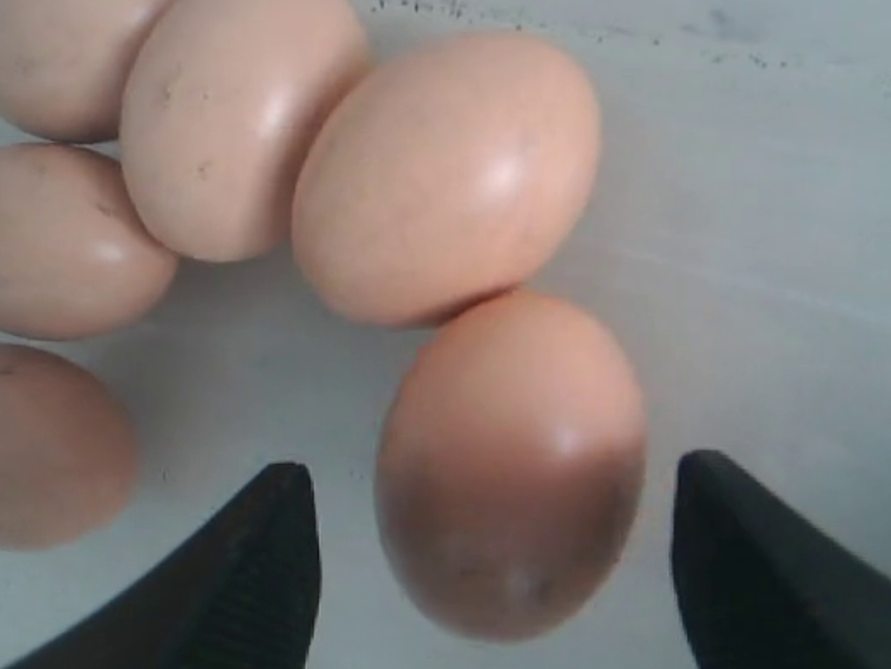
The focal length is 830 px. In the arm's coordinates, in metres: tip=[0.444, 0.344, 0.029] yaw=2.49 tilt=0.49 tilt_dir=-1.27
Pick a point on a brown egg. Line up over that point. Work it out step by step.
Brown egg: at (509, 471)
Where the gripper would land: (494, 521)
Offset right in the picture ≈ 0.004 m
Offset up in the picture ≈ 0.009 m
Picture right, in the arm's axes = (cos(yaw), sin(yaw)) = (cos(2.49), sin(2.49)) = (-0.795, 0.606)
Picture up, in the arm's axes = (-sin(yaw), cos(yaw)) = (-0.606, -0.795)
Move = offset right * picture right + offset up * picture up = 0.004 * (-0.795, 0.606) + 0.009 * (-0.606, -0.795) = (-0.009, -0.005) m
New position = tip + move = (0.444, 0.344) + (-0.009, -0.005) = (0.435, 0.339) m
Length of the move = sqrt((-0.009)^2 + (-0.005)^2) = 0.010 m
Lined up already (within 0.02 m)? 0.010 < 0.02, so yes
